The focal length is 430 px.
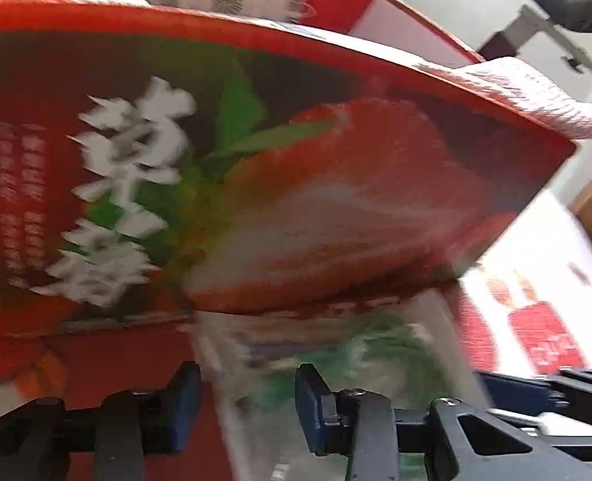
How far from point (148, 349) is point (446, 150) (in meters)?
0.133

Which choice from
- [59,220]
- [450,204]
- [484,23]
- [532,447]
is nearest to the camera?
[532,447]

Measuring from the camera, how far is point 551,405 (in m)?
0.175

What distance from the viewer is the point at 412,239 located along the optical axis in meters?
0.192

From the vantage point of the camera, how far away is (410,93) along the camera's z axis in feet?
0.387

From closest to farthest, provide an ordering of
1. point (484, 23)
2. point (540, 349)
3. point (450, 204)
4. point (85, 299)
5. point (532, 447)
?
point (532, 447) → point (85, 299) → point (450, 204) → point (540, 349) → point (484, 23)

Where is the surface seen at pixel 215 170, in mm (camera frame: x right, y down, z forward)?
(-21, -19, 111)

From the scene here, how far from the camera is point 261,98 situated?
0.326 feet

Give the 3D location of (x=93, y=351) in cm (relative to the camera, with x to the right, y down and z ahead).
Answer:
(-7.4, 4.1, 14.2)

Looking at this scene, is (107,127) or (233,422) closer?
(107,127)

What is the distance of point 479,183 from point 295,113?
0.349 ft

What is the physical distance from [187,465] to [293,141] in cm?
11.1

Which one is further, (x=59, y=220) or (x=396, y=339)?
(x=396, y=339)

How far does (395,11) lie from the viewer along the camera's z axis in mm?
292

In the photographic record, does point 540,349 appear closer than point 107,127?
No

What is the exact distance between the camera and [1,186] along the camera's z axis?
0.083m

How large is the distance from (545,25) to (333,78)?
769 millimetres

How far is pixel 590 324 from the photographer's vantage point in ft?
1.072

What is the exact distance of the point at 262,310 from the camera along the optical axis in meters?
0.187

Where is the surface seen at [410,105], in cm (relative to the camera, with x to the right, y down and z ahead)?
(3.5, -4.0, 12.2)

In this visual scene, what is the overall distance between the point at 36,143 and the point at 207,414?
0.365 feet

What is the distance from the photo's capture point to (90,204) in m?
0.101

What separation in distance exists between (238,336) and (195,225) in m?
0.067
